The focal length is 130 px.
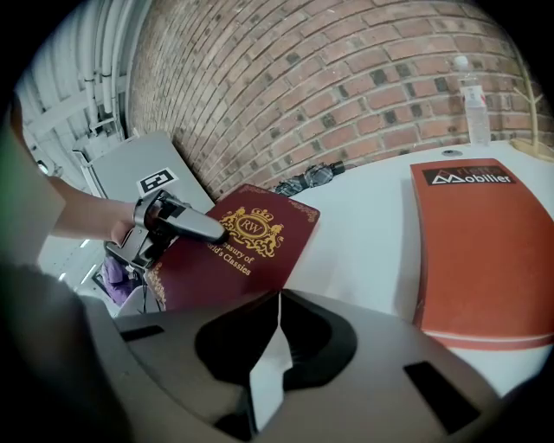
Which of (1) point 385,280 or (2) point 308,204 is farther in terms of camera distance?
(2) point 308,204

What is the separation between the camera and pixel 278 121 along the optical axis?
394 millimetres

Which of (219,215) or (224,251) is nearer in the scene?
(224,251)

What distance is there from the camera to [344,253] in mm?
161

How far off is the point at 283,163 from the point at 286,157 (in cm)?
2.8

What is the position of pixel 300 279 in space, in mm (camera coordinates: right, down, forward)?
(28, 74, 166)

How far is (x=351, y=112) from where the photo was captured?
28.1 centimetres

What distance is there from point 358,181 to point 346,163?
13.8 centimetres

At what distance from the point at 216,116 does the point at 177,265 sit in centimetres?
66.2

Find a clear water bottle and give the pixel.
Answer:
[471,99]

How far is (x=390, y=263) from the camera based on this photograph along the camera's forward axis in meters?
0.114

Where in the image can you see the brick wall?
(347,78)

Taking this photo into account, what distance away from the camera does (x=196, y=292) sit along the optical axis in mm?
128

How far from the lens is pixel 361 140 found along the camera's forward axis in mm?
321

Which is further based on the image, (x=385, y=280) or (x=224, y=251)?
(x=224, y=251)

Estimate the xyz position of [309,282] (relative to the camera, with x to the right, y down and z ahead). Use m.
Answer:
(0.038, 0.073, 0.156)

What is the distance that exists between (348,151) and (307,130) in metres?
0.152

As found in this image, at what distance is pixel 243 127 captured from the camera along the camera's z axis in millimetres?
462

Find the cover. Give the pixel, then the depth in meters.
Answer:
(243,260), 0.147 meters

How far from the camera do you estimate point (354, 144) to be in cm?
34.0
